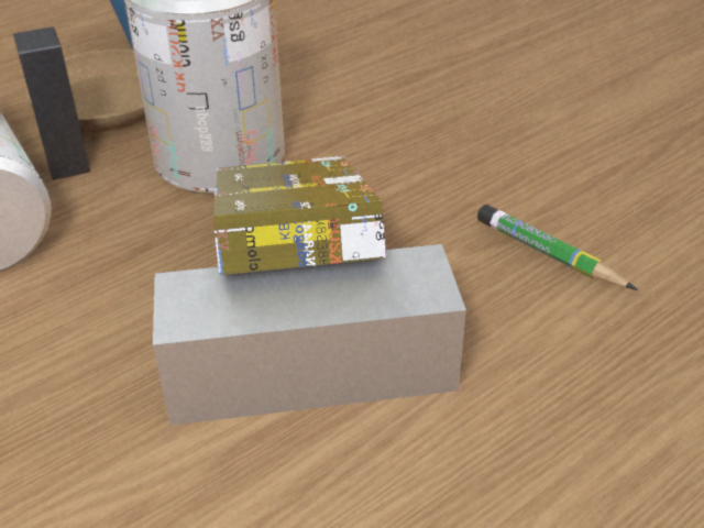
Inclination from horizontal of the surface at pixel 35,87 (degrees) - 90°
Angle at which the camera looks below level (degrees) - 40°
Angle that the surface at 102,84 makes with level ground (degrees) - 0°
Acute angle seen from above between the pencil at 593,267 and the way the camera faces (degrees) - 46°
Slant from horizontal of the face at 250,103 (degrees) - 90°
